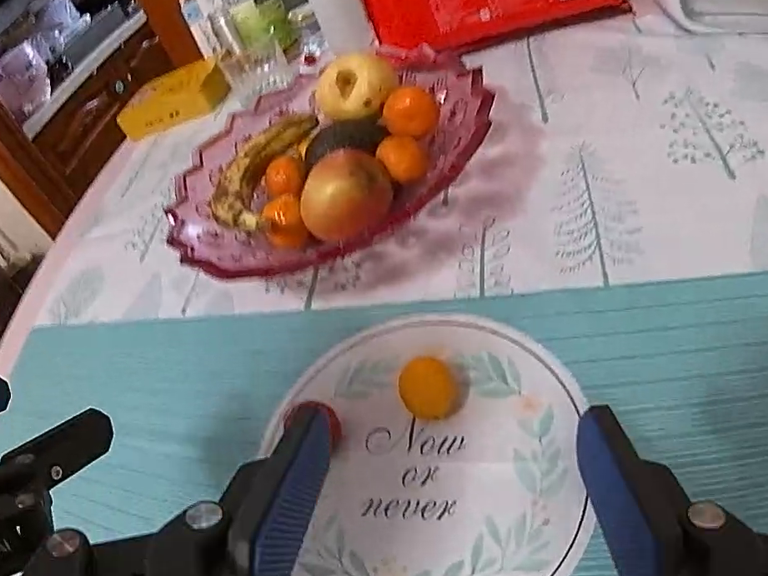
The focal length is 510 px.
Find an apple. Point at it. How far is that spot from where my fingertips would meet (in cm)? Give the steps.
Where the fingertips would meet: at (457, 421), depth ~ 12.9 cm
Apple: at (347, 191), depth ~ 33.5 cm
Forward = object depth - fingertip depth = 33.5 - 12.9 = 20.6 cm
Right of the fingertips ~ -7.2 cm
Down from the fingertips ~ -9.7 cm
Straight-line distance = sqrt(forward**2 + right**2 + down**2) = sqrt(20.6**2 + (-7.2)**2 + (-9.7)**2) = 23.9 cm
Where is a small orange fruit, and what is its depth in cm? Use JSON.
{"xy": [411, 112], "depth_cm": 38.4}
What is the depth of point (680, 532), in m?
0.07
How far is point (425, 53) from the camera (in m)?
0.42
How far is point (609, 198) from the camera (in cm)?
35.7
